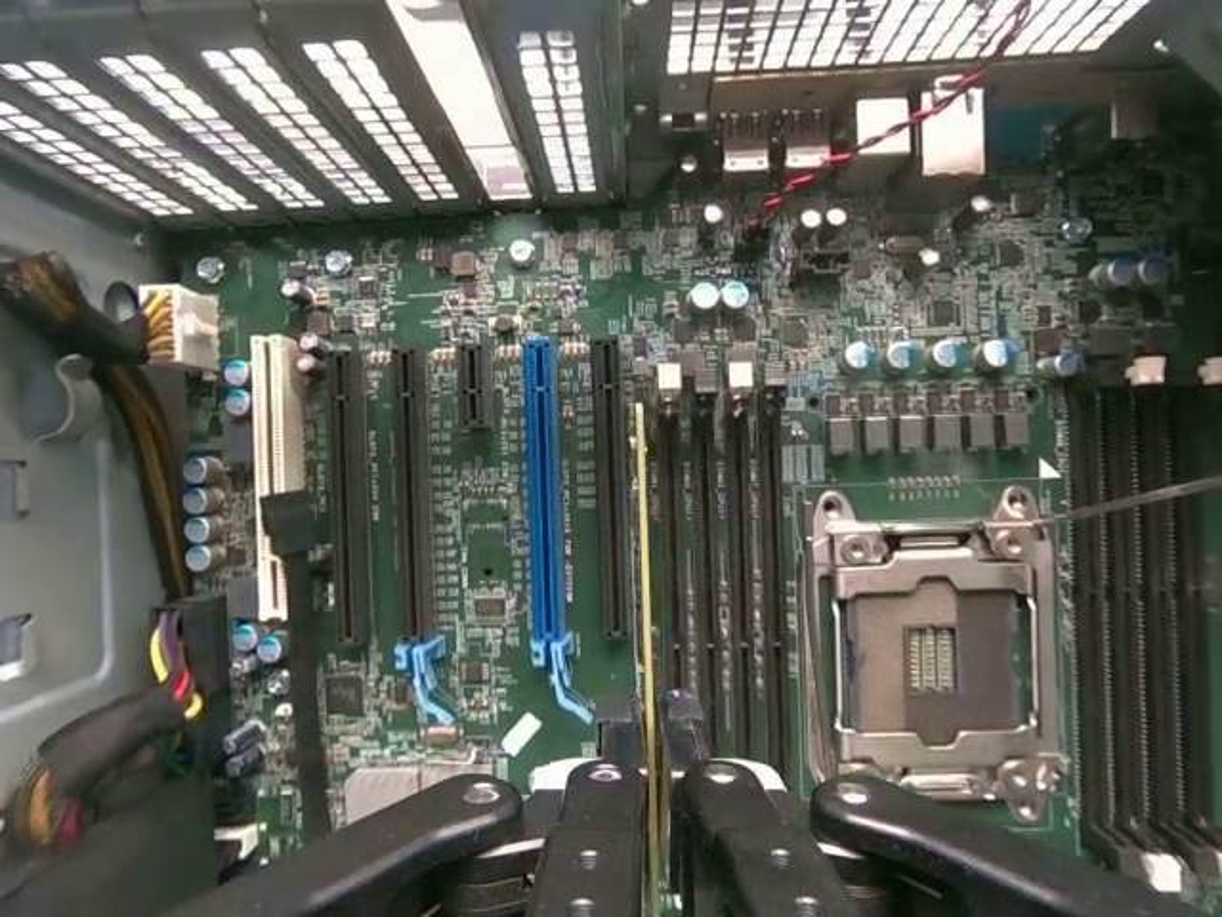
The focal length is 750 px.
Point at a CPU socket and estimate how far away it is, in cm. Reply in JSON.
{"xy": [930, 650], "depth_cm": 22.7}
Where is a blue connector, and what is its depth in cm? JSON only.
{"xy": [539, 499], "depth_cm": 22.5}
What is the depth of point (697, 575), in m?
0.230
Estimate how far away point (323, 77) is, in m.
0.153
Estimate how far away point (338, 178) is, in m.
0.206
